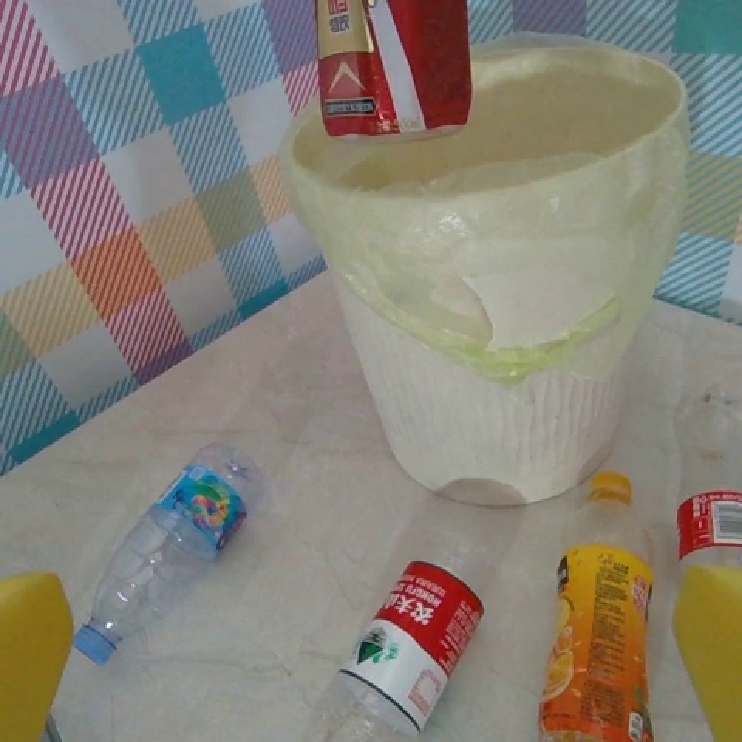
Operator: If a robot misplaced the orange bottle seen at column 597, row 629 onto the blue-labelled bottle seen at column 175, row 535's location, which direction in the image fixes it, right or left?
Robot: Right
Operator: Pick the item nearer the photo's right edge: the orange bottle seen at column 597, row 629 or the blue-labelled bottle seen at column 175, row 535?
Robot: The orange bottle
